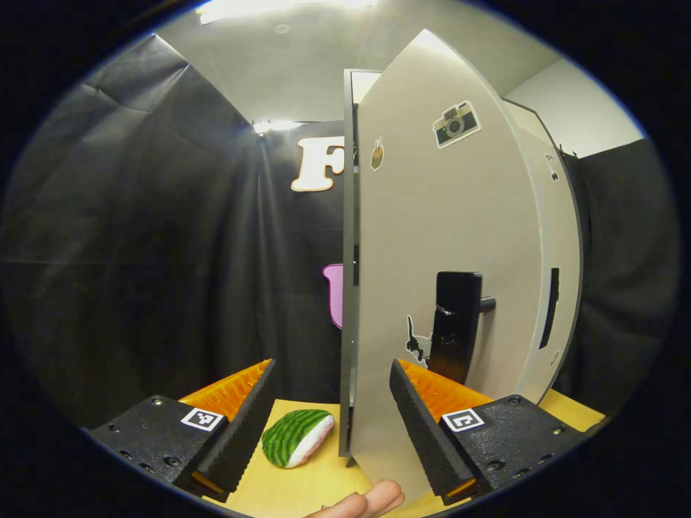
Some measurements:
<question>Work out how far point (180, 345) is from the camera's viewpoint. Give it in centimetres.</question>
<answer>about 42.9 centimetres</answer>
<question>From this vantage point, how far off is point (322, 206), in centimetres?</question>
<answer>about 83.0 centimetres</answer>
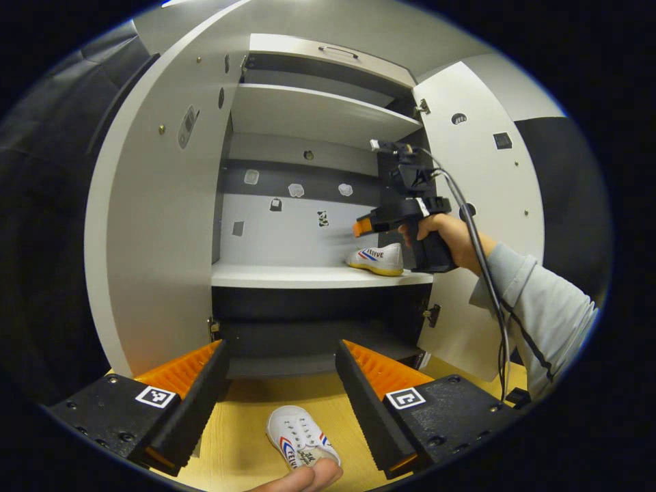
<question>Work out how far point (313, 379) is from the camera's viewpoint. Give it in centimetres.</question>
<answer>about 45.1 centimetres</answer>
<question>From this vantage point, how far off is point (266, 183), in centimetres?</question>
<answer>about 56.4 centimetres</answer>
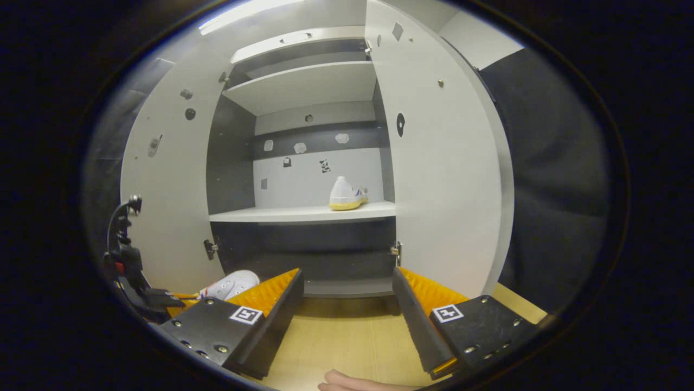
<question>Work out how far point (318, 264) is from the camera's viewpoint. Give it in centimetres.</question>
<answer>about 50.2 centimetres</answer>
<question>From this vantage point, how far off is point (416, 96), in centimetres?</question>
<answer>about 16.4 centimetres</answer>
